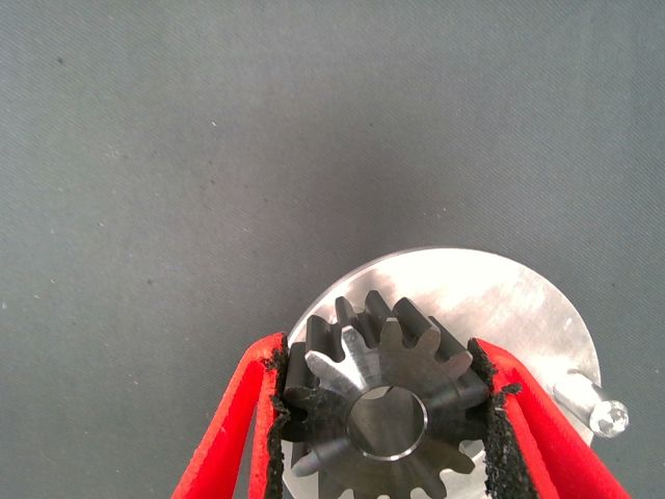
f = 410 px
Query: How far is point (576, 299) from where the picture was taken?
A. 169 mm B. 797 mm C. 367 mm D. 78 mm
Result: A.
Query: Which object, point (186, 162) or point (235, 445), has more distance to the camera?
A. point (235, 445) B. point (186, 162)
Result: B.
Query: For point (599, 239) and point (430, 476), whose distance to the camera is larger?
A. point (599, 239) B. point (430, 476)
Result: A.
Query: distance camera point (338, 40)
A. 303 mm B. 140 mm
Result: B.
Query: Point (286, 100) — depth?
A. 208 mm B. 141 mm
Result: B.
Query: What distance is there between point (235, 445) and point (338, 40)?
A. 241 mm B. 37 mm C. 69 mm D. 129 mm
Result: D.
